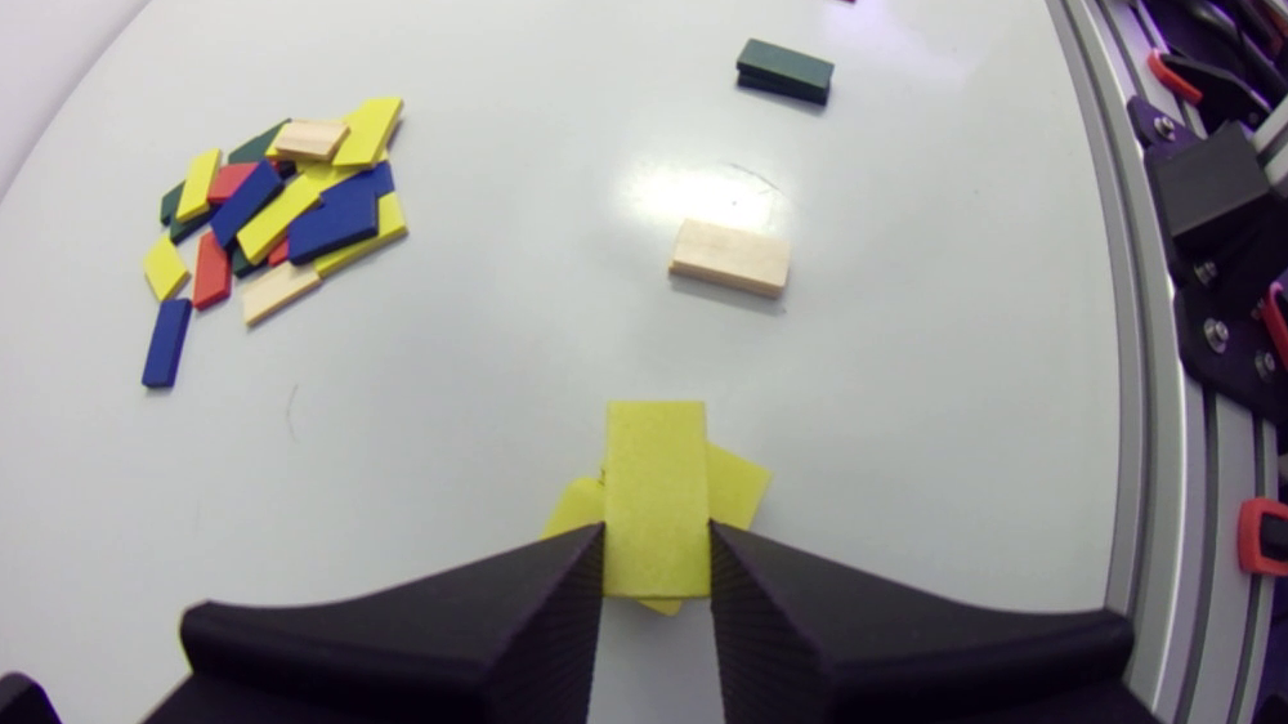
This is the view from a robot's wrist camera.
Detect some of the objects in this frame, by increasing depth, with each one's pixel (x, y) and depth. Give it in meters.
- blue block: [166, 344], 0.196 m
- natural wood block: [751, 262], 0.197 m
- red block: [213, 282], 0.205 m
- blue block: [343, 219], 0.206 m
- blue block: [263, 183], 0.208 m
- red block: [228, 177], 0.221 m
- dark green block: [759, 59], 0.230 m

